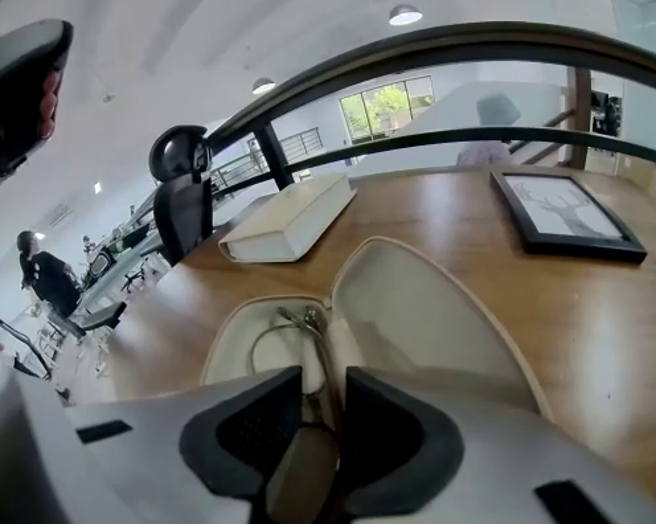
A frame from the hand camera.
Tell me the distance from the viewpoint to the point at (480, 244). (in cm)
Depth: 16.9cm.
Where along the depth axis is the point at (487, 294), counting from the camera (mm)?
128mm, roughly.
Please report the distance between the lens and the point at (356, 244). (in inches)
Close to 9.4in.
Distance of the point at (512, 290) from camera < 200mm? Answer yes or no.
Yes
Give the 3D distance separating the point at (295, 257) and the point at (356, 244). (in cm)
About 7.5cm, straight-line.
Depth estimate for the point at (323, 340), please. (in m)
It's 0.129m away.
